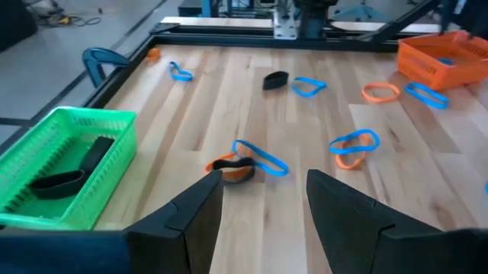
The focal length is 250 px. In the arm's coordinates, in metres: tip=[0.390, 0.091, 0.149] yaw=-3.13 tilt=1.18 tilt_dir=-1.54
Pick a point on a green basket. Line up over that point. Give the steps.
Green basket: pixel (46, 154)
Going straight down, the gripper lands: below the picture
Offset right in the picture ≈ -0.260 m
Offset up in the picture ≈ 0.140 m
Picture right, in the arm's axes = (cos(yaw), sin(yaw)) = (cos(-3.13), sin(-3.13)) = (-1.000, -0.012)
Picture up, in the arm's axes = (-sin(yaw), cos(yaw)) = (0.012, -1.000)
Move = offset right * picture right + offset up * picture up = -0.260 * (-1.000, -0.012) + 0.140 * (0.012, -1.000) = (0.262, -0.137) m
Goal = tip + move = (0.390, 0.091) + (0.262, -0.137) = (0.652, -0.046) m
Length of the move = sqrt(0.262^2 + (-0.137)^2) = 0.296 m
Lined up already (within 0.02 m)? 0.296 >= 0.02, so no
